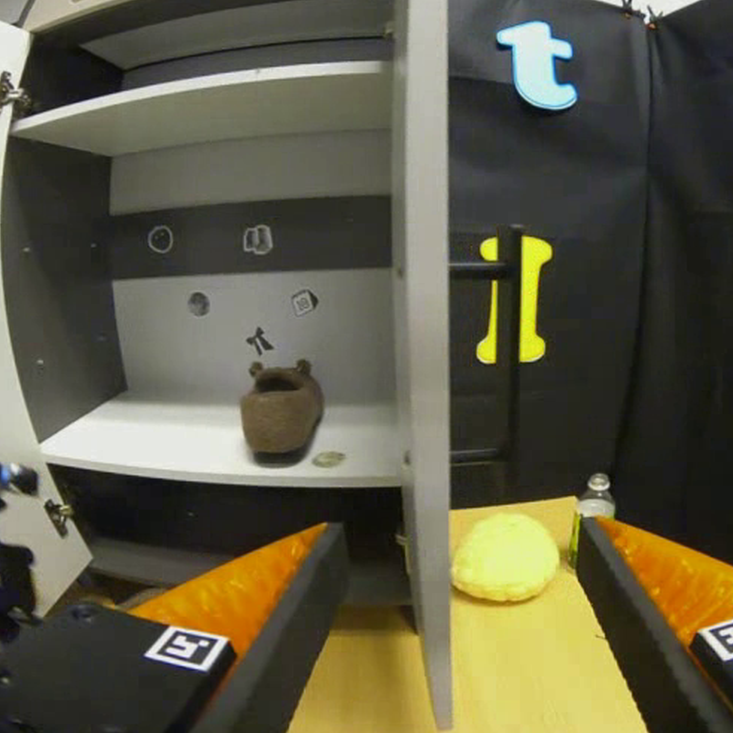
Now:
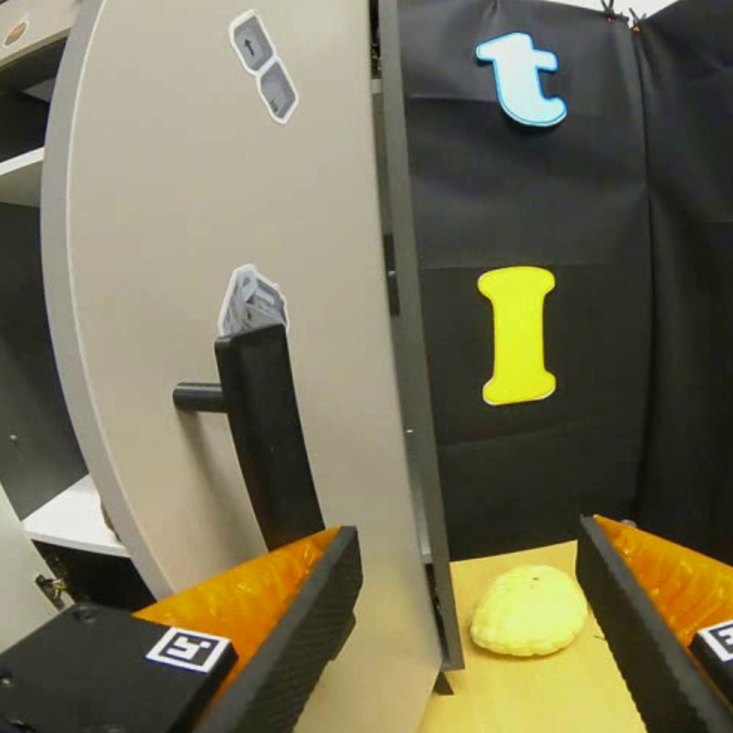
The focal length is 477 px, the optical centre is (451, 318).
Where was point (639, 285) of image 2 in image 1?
[632, 265]
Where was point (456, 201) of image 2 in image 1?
[465, 172]
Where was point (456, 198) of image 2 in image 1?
[466, 169]
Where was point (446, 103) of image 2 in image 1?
[465, 82]
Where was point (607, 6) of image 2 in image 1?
[625, 2]
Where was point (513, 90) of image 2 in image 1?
[528, 74]
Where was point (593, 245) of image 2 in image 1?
[591, 222]
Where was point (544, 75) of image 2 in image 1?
[559, 62]
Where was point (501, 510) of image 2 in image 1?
[486, 461]
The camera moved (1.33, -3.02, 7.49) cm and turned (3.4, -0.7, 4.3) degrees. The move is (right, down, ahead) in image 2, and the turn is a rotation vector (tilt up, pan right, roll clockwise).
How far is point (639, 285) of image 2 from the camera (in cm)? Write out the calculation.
Match in image 1: (632, 265)
Lens distortion: too large to triangulate
Depth by eye ≈ 110.9 cm
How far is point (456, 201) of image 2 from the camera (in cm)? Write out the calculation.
Match in image 1: (465, 172)
Lens distortion: too large to triangulate
Depth by eye ≈ 98.7 cm
